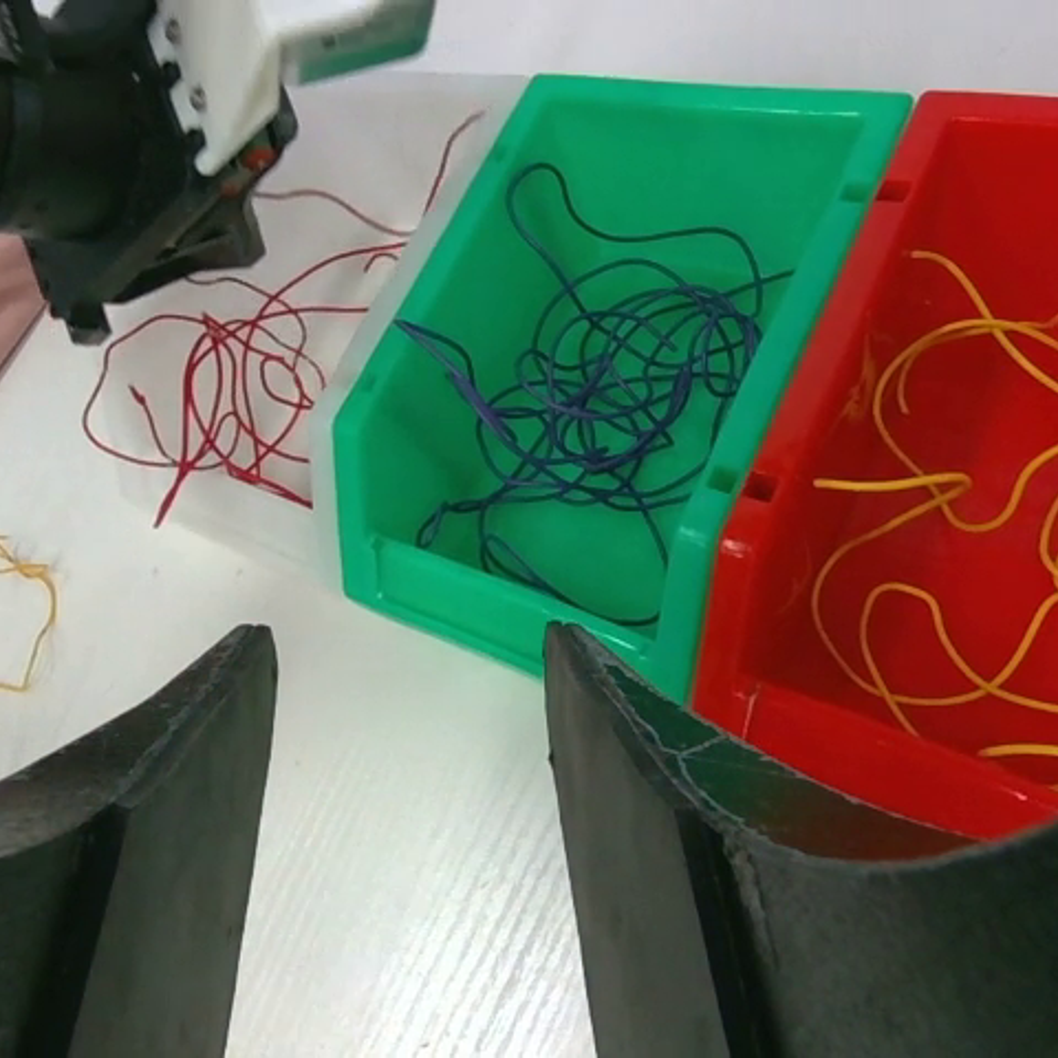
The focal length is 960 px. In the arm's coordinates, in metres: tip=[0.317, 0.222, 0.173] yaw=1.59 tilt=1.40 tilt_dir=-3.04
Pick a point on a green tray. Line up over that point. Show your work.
Green tray: at (682, 155)
Where the gripper would land: (631, 827)
Offset right in the image ~ 0.050 m
Offset up in the image ~ 0.194 m
Image right, in the arm's axes = (cos(yaw), sin(yaw)) = (cos(1.59), sin(1.59)) = (-0.019, 1.000)
Image up, in the arm's axes = (-sin(yaw), cos(yaw)) = (-1.000, -0.019)
Move = offset right * image right + offset up * image up = 0.050 * (-0.019, 1.000) + 0.194 * (-1.000, -0.019) = (-0.195, 0.046) m
Goal = tip + move = (0.317, 0.222) + (-0.195, 0.046) = (0.122, 0.268) m
Distance to move = sqrt((-0.195)**2 + 0.046**2) = 0.200 m
Lined up before the move (within 0.02 m)? 0.200 >= 0.02, so no
